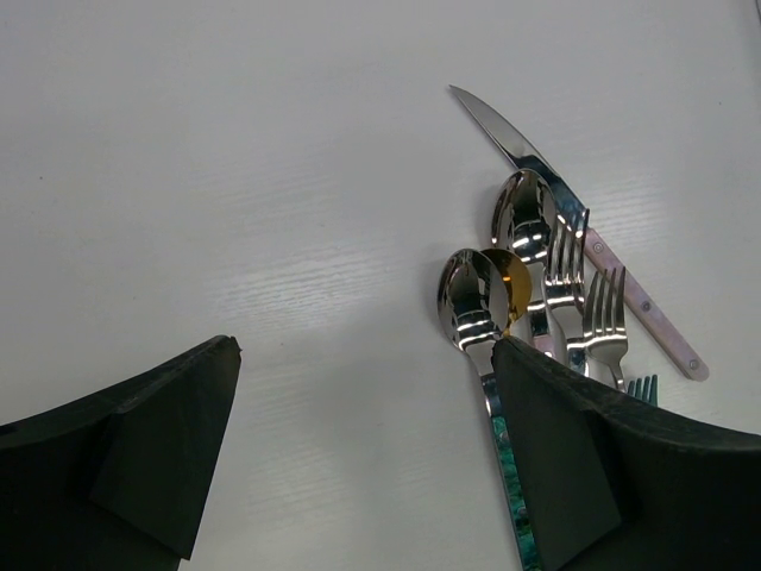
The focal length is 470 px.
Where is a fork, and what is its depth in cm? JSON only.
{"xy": [607, 339], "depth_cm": 27.6}
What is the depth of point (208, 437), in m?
0.125
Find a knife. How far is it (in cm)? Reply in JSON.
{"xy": [508, 139], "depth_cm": 28.1}
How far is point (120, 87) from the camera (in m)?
0.272
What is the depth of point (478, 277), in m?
0.252
